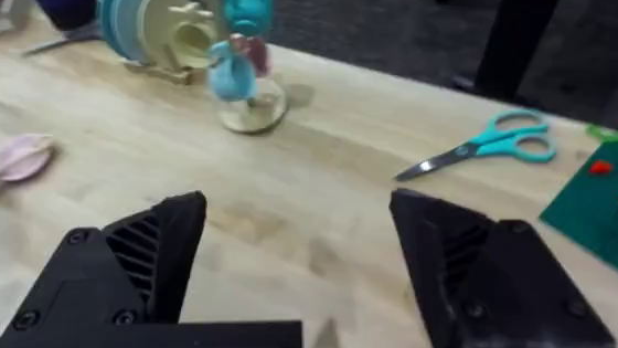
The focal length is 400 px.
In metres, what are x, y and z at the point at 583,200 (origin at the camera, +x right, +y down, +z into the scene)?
(0.302, 0.029, 0.454)

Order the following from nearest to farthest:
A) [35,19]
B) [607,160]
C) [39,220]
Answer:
1. [607,160]
2. [39,220]
3. [35,19]

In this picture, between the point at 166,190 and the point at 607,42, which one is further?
the point at 607,42

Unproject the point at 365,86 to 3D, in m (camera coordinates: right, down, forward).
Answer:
(0.081, -0.125, 0.579)

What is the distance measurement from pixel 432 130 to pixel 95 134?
1.553 ft

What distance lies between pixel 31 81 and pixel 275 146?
1.471 feet

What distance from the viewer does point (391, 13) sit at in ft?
6.52

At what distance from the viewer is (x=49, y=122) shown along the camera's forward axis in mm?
601

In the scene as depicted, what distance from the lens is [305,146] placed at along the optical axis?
20.99 inches

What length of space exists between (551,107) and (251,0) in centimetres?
154.2

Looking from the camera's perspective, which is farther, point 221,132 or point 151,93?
point 151,93

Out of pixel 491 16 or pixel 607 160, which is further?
pixel 491 16

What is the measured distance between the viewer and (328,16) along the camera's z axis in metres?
2.03

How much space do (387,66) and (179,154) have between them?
4.691 ft

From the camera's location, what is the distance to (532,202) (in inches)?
18.20

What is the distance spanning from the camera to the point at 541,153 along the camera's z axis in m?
0.49

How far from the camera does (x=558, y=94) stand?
162.6cm

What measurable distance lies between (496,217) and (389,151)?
144 millimetres

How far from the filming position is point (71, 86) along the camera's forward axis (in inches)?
25.17

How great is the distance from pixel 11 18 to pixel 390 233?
76.6cm

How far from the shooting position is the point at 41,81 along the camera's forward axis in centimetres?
65.3

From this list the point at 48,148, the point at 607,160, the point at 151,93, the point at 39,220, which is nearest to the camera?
the point at 607,160

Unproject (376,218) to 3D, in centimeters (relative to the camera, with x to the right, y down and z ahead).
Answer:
(7.8, 5.1, 46.9)
